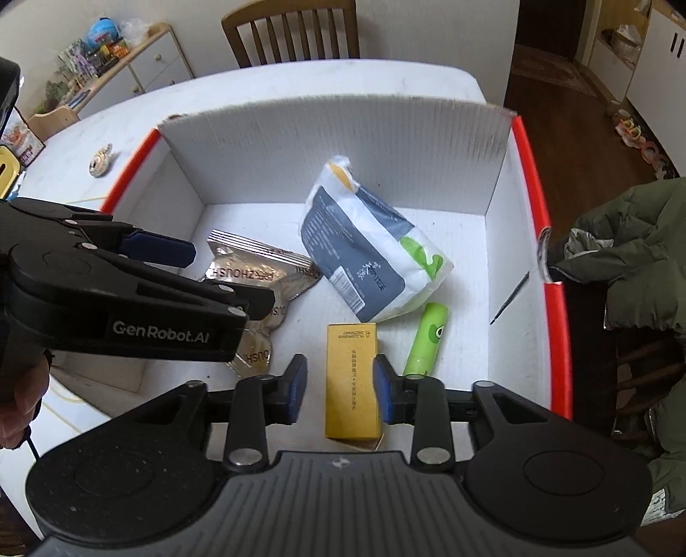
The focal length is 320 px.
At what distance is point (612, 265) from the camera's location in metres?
0.413

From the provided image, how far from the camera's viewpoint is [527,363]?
0.435 feet

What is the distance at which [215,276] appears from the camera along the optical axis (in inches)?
8.25

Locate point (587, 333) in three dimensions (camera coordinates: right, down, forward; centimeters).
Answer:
(46.1, 8.8, 46.4)

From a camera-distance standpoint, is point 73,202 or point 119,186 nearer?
point 119,186

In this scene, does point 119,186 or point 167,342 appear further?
point 119,186

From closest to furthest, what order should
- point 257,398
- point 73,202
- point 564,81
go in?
point 257,398 → point 73,202 → point 564,81

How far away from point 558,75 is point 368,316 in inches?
105.36

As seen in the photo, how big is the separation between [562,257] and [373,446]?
66.4cm

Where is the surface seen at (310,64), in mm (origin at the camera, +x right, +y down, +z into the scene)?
(-49, -360, 429)

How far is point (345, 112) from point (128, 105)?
634 millimetres

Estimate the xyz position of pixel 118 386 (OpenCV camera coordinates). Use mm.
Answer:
(-176, 80, 202)

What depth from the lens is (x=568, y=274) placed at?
20.46 inches

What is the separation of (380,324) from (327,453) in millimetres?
174

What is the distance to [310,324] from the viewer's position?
0.236 m

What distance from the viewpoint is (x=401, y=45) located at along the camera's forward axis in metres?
0.902

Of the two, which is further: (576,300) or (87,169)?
(576,300)

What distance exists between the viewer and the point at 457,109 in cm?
17.3

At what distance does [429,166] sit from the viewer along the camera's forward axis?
223 mm

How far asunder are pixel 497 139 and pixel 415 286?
11.7 cm

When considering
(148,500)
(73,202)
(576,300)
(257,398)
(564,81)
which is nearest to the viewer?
(148,500)

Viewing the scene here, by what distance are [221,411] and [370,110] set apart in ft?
0.637

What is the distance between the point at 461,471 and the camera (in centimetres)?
5.3
